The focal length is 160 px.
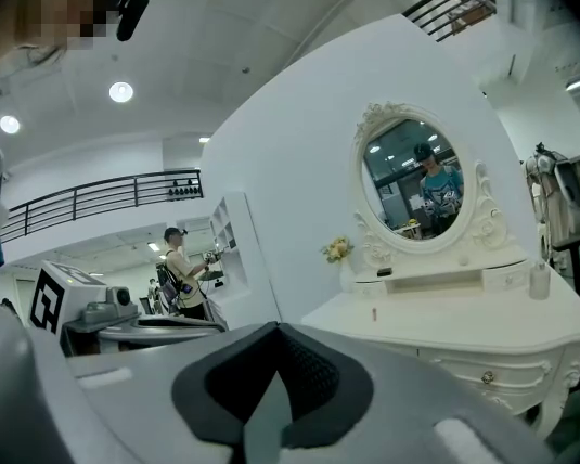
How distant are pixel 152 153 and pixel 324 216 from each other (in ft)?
15.07

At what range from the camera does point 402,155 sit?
65.5cm

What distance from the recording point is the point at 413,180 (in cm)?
64.6

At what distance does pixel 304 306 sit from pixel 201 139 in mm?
4574

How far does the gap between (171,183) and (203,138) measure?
1.51m

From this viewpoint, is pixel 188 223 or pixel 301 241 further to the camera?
pixel 188 223

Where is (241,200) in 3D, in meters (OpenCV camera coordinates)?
(-0.558, -0.375, 1.829)

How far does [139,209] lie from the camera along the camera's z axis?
261.1cm

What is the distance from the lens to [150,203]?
9.050ft

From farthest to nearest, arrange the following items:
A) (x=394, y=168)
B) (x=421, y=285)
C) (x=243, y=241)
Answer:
(x=243, y=241) → (x=394, y=168) → (x=421, y=285)

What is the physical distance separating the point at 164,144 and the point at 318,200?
4.47m

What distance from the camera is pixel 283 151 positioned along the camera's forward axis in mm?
1242

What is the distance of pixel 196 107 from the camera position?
3.46 m

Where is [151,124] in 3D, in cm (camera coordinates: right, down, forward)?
(-335.7, -277.8, 289.1)

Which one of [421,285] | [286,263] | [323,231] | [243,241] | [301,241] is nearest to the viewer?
[421,285]

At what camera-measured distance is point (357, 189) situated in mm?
820

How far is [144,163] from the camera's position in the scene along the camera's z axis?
299.3 centimetres

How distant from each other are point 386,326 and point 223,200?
1.82 meters

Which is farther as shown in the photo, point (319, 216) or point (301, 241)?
point (301, 241)

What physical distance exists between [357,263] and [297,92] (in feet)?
4.05

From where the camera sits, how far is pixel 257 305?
1.62 m

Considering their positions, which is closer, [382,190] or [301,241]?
[382,190]

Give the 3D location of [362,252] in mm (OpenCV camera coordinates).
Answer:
(406, 107, 875)
